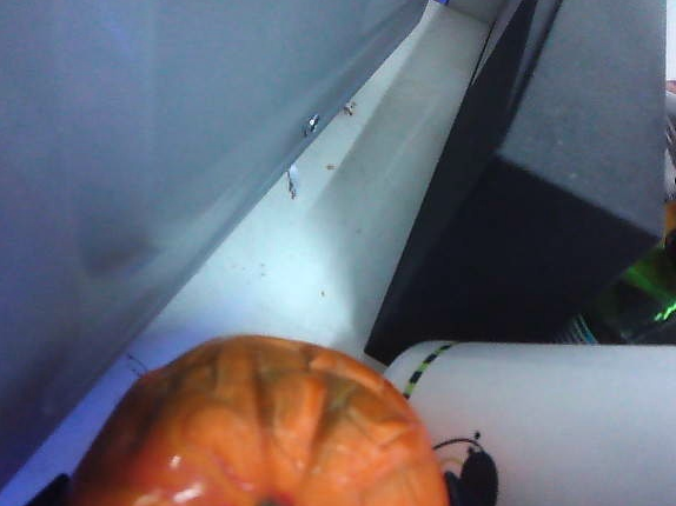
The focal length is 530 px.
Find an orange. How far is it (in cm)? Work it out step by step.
Pixel: (263, 450)
Edge pixels: (94, 441), (429, 441)
Span in the image = 429 - 94 = 335 px
Real span ≈ 5.7 cm
Distance from the camera = focal length × real span / span in the image = 530 × 5.7 / 335 = 9.0 cm
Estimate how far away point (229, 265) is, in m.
0.177
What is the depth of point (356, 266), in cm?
19.1
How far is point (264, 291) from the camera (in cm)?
17.4
